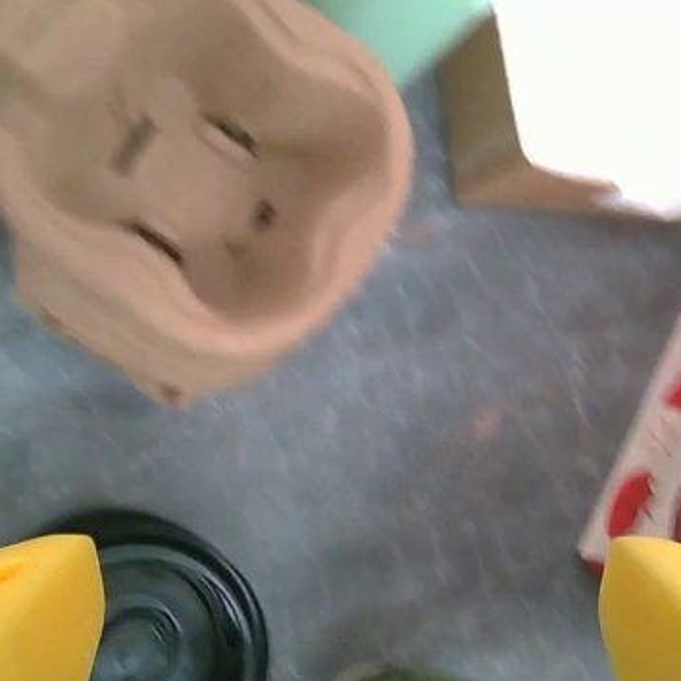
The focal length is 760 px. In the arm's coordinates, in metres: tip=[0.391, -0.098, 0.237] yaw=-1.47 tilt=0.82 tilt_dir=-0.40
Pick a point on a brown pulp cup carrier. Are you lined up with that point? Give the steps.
Brown pulp cup carrier: at (120, 156)
Going straight down, the gripper lands at: (119, 521)
Offset right in the picture ≈ -0.010 m
Offset up in the picture ≈ 0.112 m
Picture right, in the arm's axes = (cos(yaw), sin(yaw)) = (cos(-1.47), sin(-1.47)) = (0.101, -0.995)
Picture up, in the arm's axes = (-sin(yaw), cos(yaw)) = (0.995, 0.101)
Move = offset right × picture right + offset up × picture up = -0.010 × (0.101, -0.995) + 0.112 × (0.995, 0.101) = (0.110, 0.021) m
Target = tip + move = (0.391, -0.098) + (0.110, 0.021) = (0.501, -0.077) m
Length of the move = √(0.110² + 0.021²) = 0.112 m
Lined up (within 0.02 m)? 0.112 ≥ 0.02, so no
